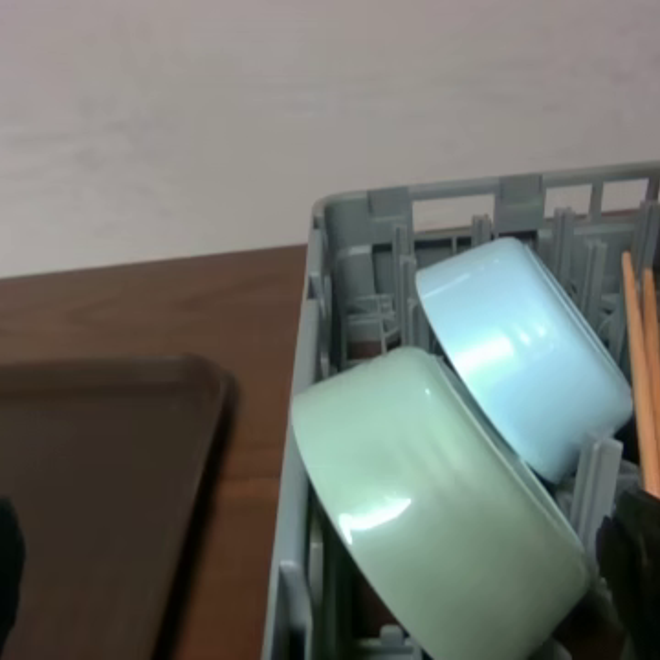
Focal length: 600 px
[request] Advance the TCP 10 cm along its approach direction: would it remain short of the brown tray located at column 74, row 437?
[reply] yes
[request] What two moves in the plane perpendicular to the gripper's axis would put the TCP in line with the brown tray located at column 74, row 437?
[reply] left by 15.1 cm / down by 15.6 cm
